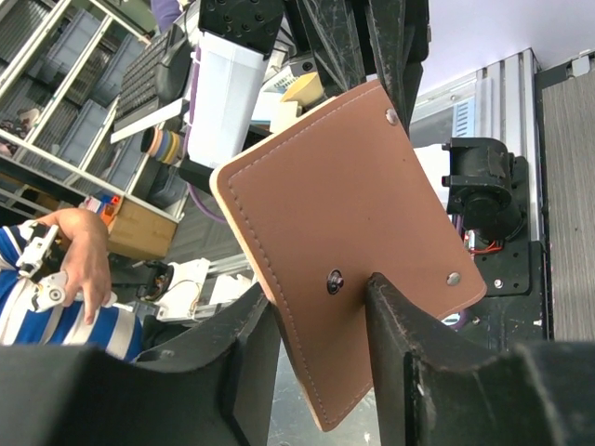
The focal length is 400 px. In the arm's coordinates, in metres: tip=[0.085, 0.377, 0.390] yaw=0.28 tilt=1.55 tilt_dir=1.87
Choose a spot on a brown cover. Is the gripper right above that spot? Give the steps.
Brown cover: pixel (328, 202)
Going straight down, the gripper lands at: (579, 434)
Offset right in the picture ≈ 0.020 m, after correcting for the viewing angle (in raw pixels, the point is left of the landing spot)
Offset up in the picture ≈ 0.010 m
Picture right, in the arm's axes = (cos(yaw), sin(yaw)) = (cos(0.28), sin(0.28)) = (0.961, 0.276)
Picture up, in the arm's axes = (-sin(yaw), cos(yaw)) = (-0.276, 0.961)
Move = offset right × picture right + offset up × picture up = 0.020 × (0.961, 0.276) + 0.010 × (-0.276, 0.961) = (0.016, 0.015) m
Target = tip + move = (0.085, 0.377) + (0.016, 0.015) = (0.101, 0.392) m
Distance to move = √(0.016² + 0.015²) = 0.022 m
Lined up (within 0.02 m)? 0.022 ≥ 0.02, so no
